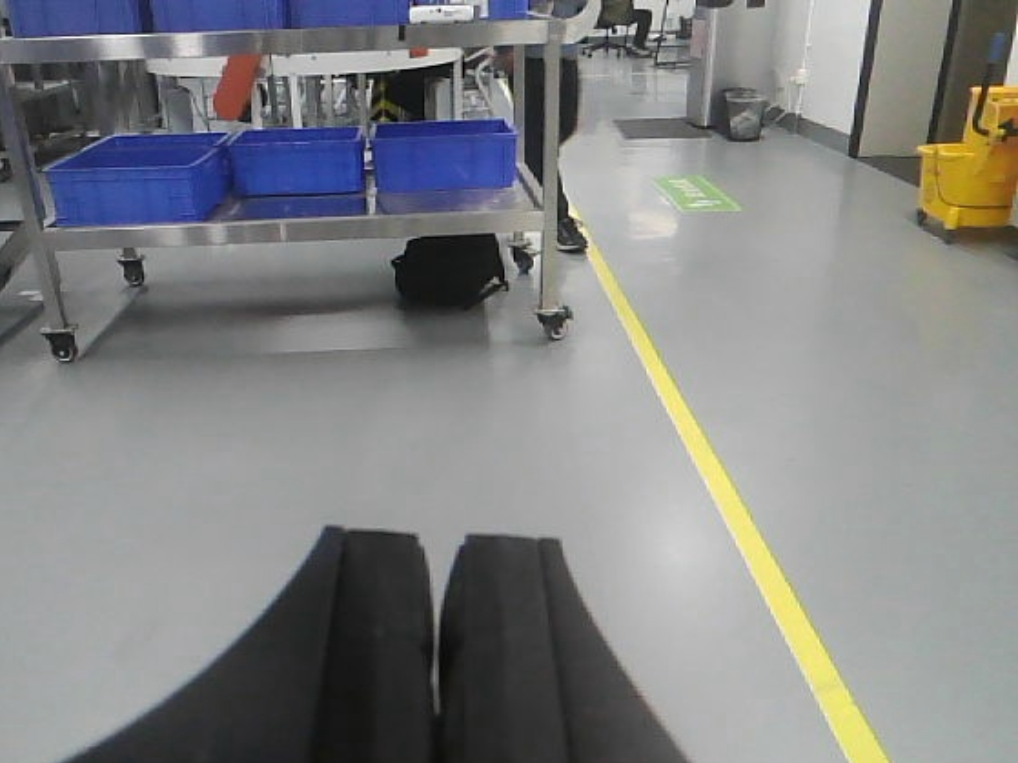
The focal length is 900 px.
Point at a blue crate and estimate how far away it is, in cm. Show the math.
Pixel: (146, 177)
Endpoints: (50, 182), (228, 176)
Apparent span = sqrt((228 - 50)^2 + (182 - 176)^2) = 178 px
Real span ≈ 49.7 cm
Distance = focal length * real span / apparent span = 900 * 49.7 / 178 = 251.3 cm
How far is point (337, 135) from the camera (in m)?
2.864
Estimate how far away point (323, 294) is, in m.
3.032
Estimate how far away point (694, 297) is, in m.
2.892
